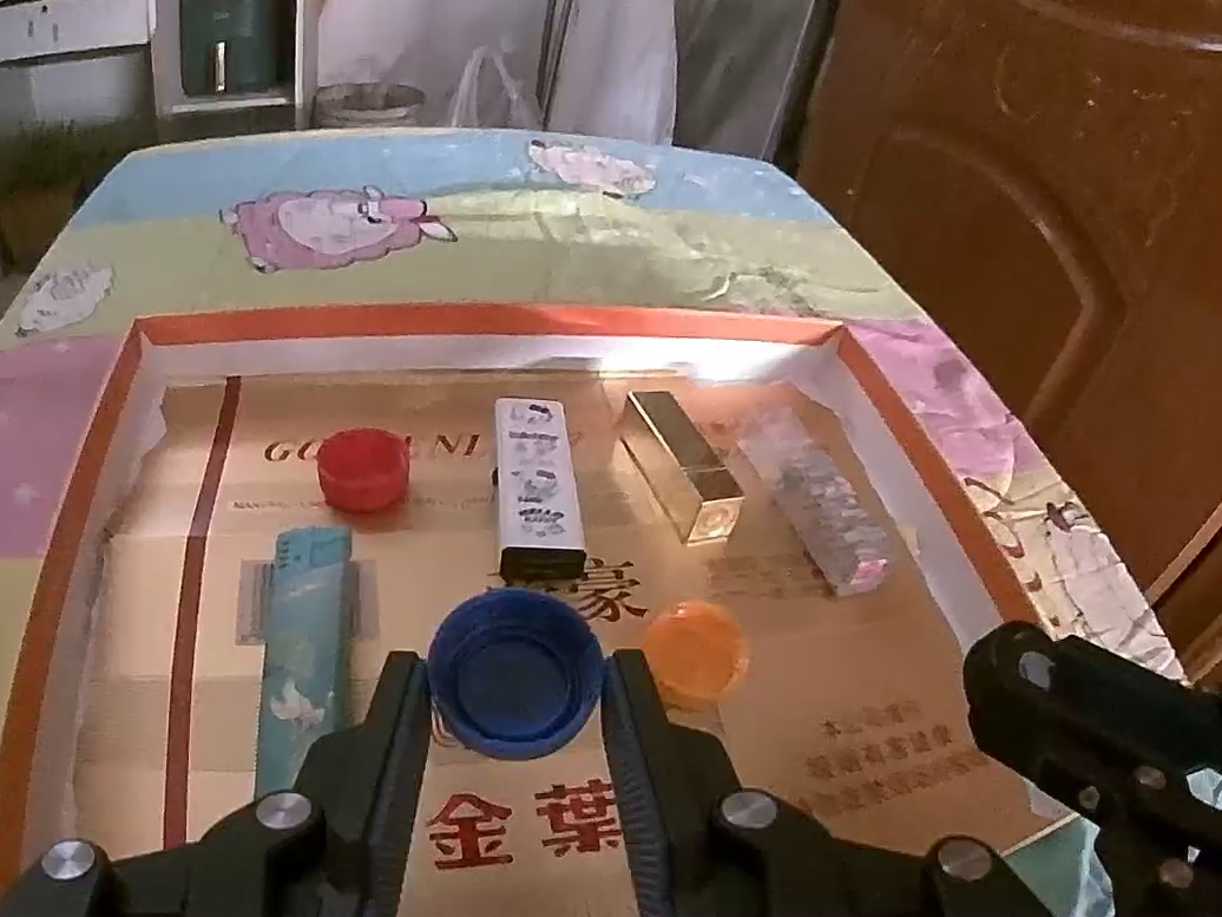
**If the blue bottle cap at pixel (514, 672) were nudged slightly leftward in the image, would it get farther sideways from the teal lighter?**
no

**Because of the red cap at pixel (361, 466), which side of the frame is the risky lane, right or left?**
left

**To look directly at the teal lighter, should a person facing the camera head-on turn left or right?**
right

